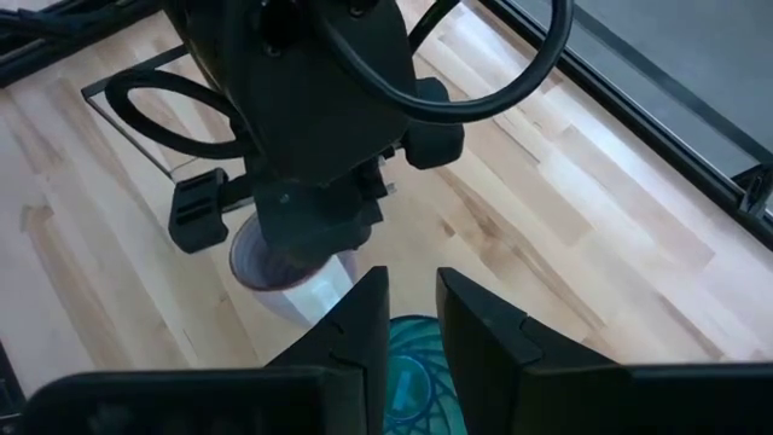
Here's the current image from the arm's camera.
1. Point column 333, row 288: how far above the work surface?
Its height is 14.1 cm.
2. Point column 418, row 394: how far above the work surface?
Its height is 5.6 cm.
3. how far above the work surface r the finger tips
I'd estimate 32.6 cm.
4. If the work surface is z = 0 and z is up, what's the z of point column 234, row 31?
It's 35.0 cm up.
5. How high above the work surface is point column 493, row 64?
Its height is 0.0 cm.
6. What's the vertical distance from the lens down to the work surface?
It's 43.4 cm up.
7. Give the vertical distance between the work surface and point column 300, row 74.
It's 33.5 cm up.
